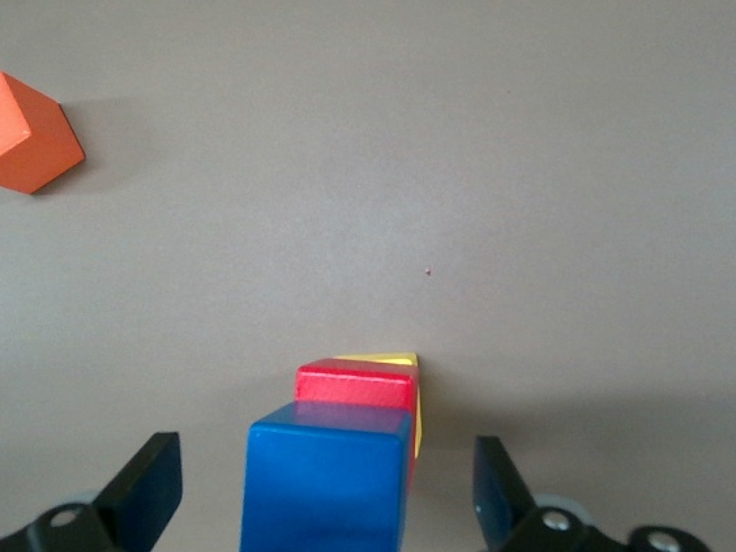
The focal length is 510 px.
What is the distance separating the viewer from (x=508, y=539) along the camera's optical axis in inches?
4.01

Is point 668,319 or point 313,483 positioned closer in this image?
point 313,483

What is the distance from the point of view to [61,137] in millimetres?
324

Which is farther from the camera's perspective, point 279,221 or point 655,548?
point 279,221

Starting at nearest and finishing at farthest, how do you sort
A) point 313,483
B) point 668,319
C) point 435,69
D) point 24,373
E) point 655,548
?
point 655,548 → point 313,483 → point 668,319 → point 435,69 → point 24,373

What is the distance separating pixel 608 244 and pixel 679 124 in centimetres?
8.2

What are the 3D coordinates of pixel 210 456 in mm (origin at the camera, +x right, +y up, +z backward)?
(-98, -112, -314)

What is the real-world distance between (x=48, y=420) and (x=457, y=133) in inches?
12.75

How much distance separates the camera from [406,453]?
16.6 cm

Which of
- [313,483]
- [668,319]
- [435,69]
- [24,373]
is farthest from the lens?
[24,373]

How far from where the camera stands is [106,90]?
1.137ft

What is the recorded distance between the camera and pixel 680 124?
0.956 ft

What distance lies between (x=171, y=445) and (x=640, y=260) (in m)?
0.26

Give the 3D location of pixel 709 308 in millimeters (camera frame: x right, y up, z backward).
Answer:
(191, -18, -281)

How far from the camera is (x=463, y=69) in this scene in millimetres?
312

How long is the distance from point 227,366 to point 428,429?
0.425 ft

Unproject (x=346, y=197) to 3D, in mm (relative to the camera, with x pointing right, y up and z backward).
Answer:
(-14, 49, -316)

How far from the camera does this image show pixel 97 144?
344mm

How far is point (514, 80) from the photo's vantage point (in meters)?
0.31

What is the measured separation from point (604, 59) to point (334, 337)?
0.770 ft

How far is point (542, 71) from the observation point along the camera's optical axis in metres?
0.31

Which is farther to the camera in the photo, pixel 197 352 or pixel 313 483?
pixel 197 352
